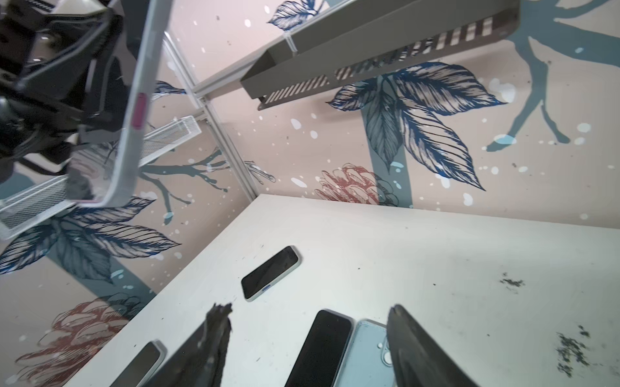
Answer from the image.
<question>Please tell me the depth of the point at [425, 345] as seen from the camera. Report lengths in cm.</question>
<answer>Approximately 7.0 centimetres</answer>
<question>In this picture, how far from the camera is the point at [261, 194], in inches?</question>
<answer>Approximately 35.5 inches</answer>
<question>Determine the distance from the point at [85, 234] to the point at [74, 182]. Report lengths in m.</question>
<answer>Approximately 0.628 metres</answer>
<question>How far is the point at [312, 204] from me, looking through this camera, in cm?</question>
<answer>Approximately 71.5 centimetres</answer>
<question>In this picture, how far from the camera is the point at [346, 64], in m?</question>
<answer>Approximately 0.291 metres</answer>
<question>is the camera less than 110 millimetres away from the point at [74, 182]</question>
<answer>No</answer>
